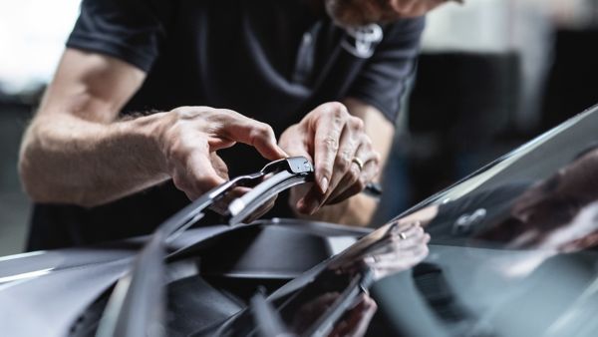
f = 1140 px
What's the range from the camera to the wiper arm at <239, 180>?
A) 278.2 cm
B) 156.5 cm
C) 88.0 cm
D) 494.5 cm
B)
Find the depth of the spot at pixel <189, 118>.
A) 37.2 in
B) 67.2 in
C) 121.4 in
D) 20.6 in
B)
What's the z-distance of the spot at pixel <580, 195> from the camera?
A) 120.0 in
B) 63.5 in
B)
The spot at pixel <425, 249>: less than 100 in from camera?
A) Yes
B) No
A)
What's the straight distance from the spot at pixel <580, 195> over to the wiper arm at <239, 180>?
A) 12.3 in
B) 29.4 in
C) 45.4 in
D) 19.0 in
D)
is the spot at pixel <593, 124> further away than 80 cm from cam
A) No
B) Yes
B)
